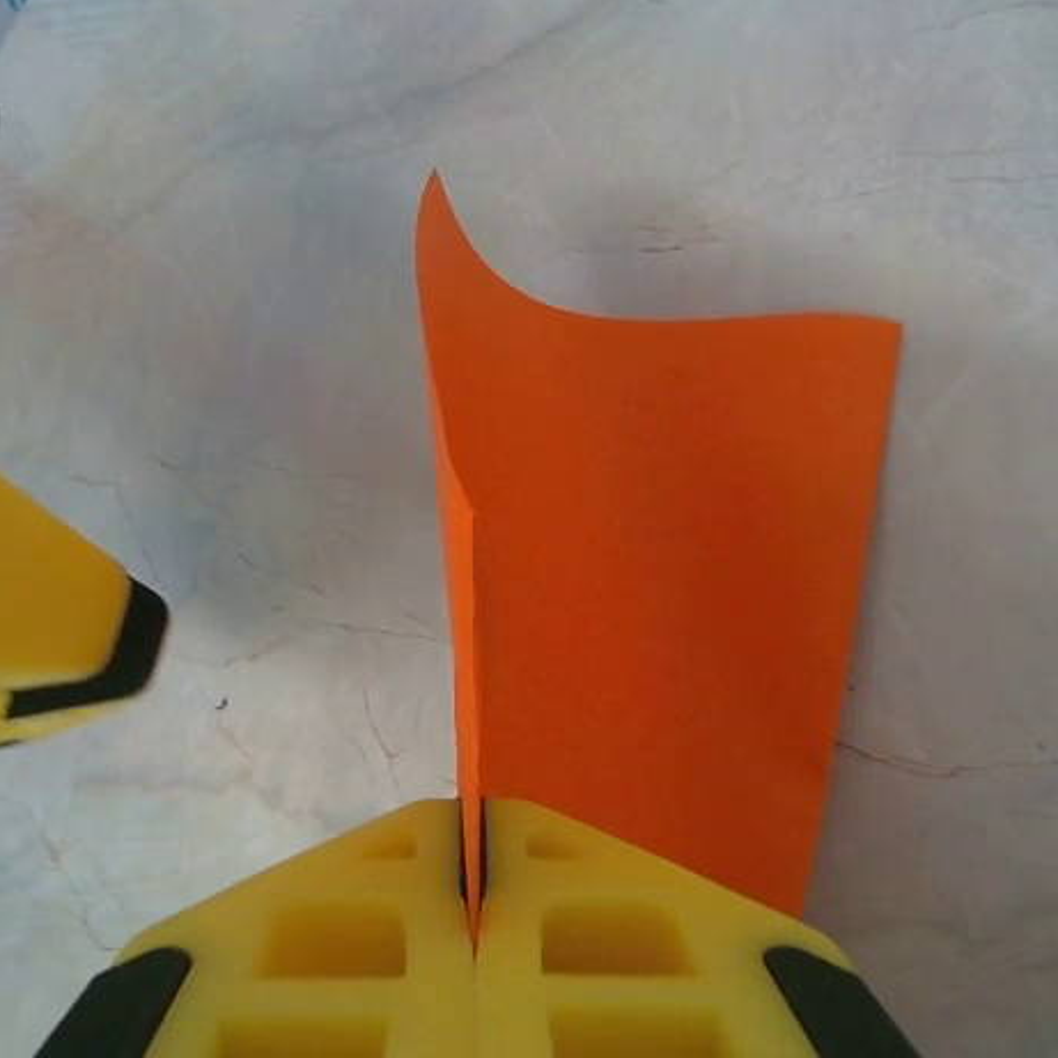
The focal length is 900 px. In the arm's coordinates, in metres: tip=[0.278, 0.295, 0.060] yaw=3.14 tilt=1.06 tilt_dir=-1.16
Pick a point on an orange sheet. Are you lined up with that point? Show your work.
Orange sheet: pixel (659, 483)
Where the gripper would land if lowered straight down: (679, 879)
Gap right in the picture ≈ 0.007 m (measured in the arm's xy plane; from this camera angle, the point appears left of the landing spot)
Gap up in the picture ≈ 0.059 m
Picture right, in the arm's axes = (cos(yaw), sin(yaw)) = (cos(3.14), sin(3.14)) = (-1.000, 0.002)
Picture up, in the arm's axes = (-sin(yaw), cos(yaw)) = (-0.002, -1.000)
Move = gap right × picture right + gap up × picture up = 0.007 × (-1.000, 0.002) + 0.059 × (-0.002, -1.000) = (-0.007, -0.059) m
Goal = tip + move = (0.278, 0.295) + (-0.007, -0.059) = (0.271, 0.236) m
Distance to move = √((-0.007)² + (-0.059)²) = 0.059 m
Lined up (within 0.02 m)? 0.059 ≥ 0.02, so no
